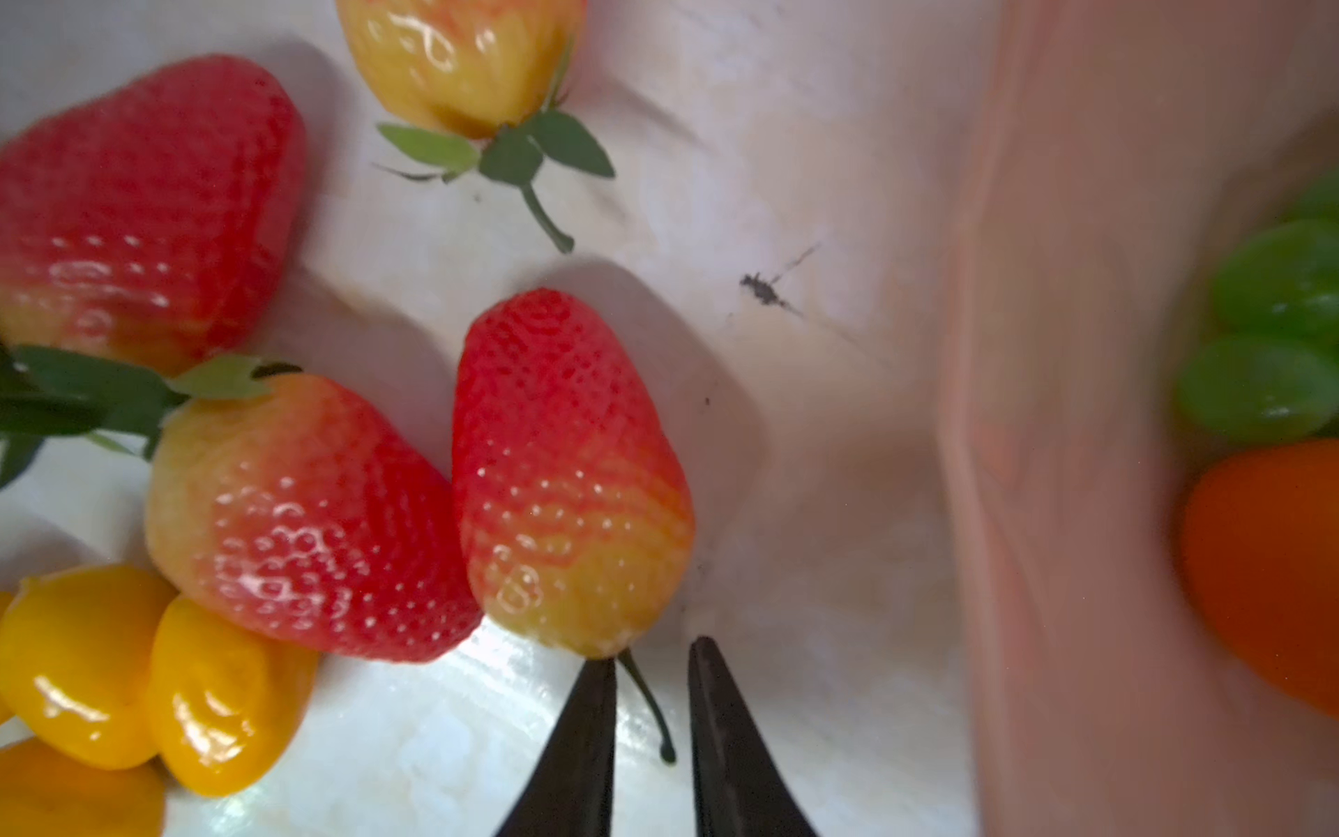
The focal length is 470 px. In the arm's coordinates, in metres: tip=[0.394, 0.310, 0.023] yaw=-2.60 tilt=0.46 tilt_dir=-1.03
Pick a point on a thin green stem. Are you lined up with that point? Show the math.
Thin green stem: at (657, 719)
Spot straight below the gripper: (657, 650)
Error right in the picture ≈ 0.001 m
Error up in the picture ≈ -0.014 m
Picture right, in the arm's axes = (cos(yaw), sin(yaw)) = (cos(-2.60), sin(-2.60)) = (-0.857, -0.516)
Picture up, in the arm's axes = (-sin(yaw), cos(yaw)) = (0.516, -0.857)
Move = error right × picture right + error up × picture up = 0.001 × (-0.857, -0.516) + (-0.014) × (0.516, -0.857) = (-0.008, 0.011) m
Target = tip + move = (0.394, 0.310) + (-0.008, 0.011) = (0.386, 0.321) m
Distance to move = √((-0.008)² + 0.011²) = 0.014 m
Lined up (within 0.02 m)? 0.014 < 0.02, so yes
